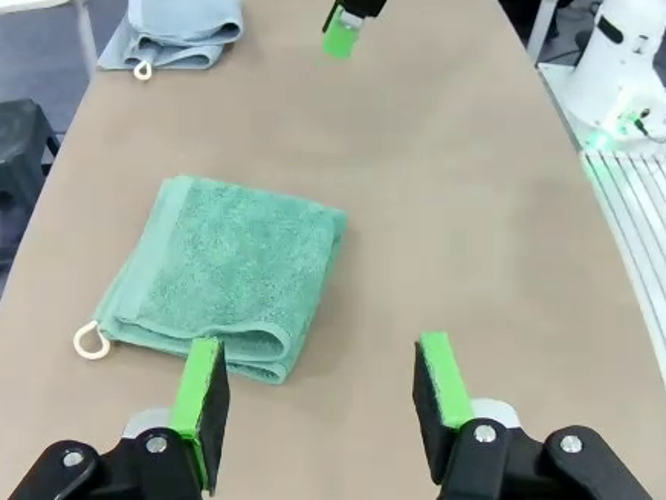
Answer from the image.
Which is nearer in depth, point (74, 341) or the stool seen at (5, 146)?
A: the stool seen at (5, 146)
B: point (74, 341)
B

Work out how far the green towel seen at (228, 279) is from the camera's viewpoint.
A: 17.6 cm
B: 77.1 cm
C: 28.8 cm
D: 47.2 cm
D

Which one is less deep in the scene, point (52, 201) or point (570, 37)?
A: point (52, 201)
B: point (570, 37)
A

I want to know how far point (342, 390) is from the camera.
A: 42.1 cm
B: 20.7 cm
C: 5.0 cm
D: 10.2 cm
A

camera to point (93, 246) distance pls
A: 92.0 cm
B: 48.7 cm
B

Please verify whether the lens is less than 20 cm from point (298, 216).
A: Yes
B: No
B

